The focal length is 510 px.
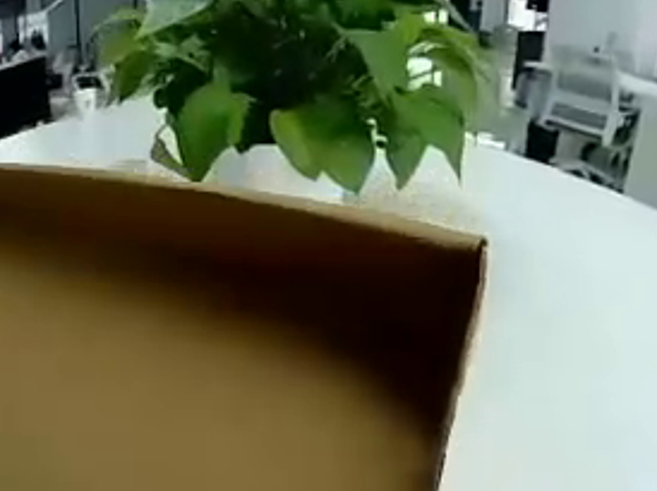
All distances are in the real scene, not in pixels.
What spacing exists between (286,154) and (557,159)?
3294mm

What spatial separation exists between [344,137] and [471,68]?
12.9 cm

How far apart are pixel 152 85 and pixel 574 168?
125.24 inches

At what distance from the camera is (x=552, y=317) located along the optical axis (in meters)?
0.423

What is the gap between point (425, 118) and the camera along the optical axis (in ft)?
1.346

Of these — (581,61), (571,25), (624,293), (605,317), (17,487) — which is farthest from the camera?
(571,25)

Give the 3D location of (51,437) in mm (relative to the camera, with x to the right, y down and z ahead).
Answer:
(-104, 65, 156)

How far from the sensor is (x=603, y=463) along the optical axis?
0.273m

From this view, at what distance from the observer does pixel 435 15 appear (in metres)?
0.415

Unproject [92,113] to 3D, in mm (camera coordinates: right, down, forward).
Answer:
(-678, -394, 1311)

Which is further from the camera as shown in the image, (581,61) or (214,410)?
(581,61)

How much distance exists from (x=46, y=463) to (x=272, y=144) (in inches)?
13.11

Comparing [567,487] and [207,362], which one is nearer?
[207,362]

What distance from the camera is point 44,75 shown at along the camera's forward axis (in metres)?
2.160

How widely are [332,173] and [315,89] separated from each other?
0.075 metres

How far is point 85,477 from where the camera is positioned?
0.473ft

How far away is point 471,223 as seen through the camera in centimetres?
59.9

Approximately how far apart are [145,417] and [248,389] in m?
0.038

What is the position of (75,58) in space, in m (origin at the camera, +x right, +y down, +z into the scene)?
(-3.101, -2.357, 5.344)

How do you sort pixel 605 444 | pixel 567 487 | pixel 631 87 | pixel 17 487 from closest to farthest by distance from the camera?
pixel 17 487 < pixel 567 487 < pixel 605 444 < pixel 631 87

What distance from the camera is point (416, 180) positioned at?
0.734 meters

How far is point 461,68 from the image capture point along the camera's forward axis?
0.412 meters

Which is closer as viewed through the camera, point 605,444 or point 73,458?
point 73,458
